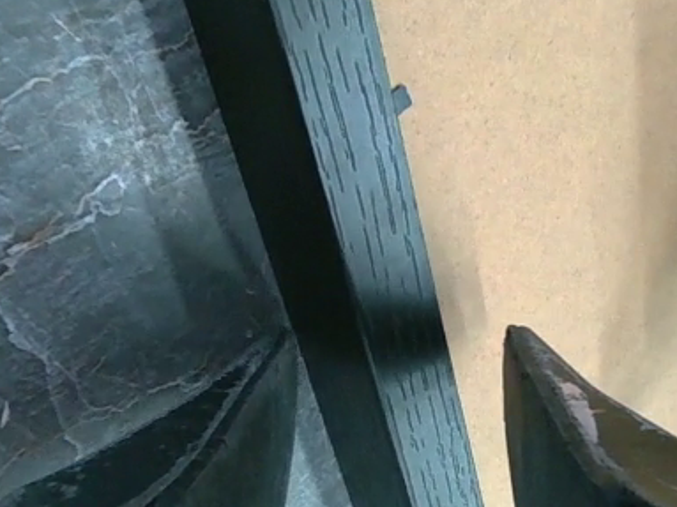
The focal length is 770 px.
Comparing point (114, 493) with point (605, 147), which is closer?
point (114, 493)

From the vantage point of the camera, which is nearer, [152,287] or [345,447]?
[152,287]

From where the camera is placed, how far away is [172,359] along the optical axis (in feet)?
0.458

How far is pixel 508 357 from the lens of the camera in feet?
0.423

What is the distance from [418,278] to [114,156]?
0.183 feet

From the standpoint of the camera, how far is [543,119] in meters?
0.159

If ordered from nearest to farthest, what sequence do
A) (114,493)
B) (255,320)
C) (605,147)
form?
1. (114,493)
2. (255,320)
3. (605,147)

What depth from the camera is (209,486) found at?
0.081 metres

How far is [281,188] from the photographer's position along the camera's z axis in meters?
0.131

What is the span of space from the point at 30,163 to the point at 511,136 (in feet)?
0.294

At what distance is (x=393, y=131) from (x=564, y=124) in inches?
2.17

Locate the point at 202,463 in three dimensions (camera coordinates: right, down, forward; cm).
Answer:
(-1.4, 2.3, 8.4)

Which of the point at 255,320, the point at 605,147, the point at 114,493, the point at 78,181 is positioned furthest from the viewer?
the point at 605,147

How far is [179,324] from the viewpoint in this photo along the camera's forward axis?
139 millimetres

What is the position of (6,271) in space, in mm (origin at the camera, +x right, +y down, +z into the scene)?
(-50, 3, 119)

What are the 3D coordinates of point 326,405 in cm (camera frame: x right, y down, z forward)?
(-0.2, 3.2, 16.1)

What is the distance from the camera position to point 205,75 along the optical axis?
0.428 feet

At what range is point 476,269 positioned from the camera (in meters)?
0.160

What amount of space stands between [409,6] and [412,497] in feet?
0.309

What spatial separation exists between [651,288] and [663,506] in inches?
6.15

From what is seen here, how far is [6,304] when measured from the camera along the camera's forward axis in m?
0.121

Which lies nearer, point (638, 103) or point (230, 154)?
point (230, 154)

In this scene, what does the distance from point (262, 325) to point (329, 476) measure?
4.3cm
